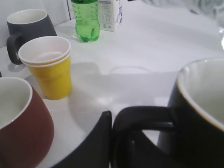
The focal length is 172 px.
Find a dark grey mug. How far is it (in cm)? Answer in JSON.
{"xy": [26, 29], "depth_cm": 32.0}
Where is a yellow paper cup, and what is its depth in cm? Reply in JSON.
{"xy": [49, 68], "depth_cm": 23.0}
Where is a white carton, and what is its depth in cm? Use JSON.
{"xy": [110, 14], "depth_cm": 43.8}
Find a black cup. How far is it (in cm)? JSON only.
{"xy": [199, 115], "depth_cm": 7.1}
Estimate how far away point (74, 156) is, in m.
0.068
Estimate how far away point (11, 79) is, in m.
0.198
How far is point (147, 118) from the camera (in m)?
0.084
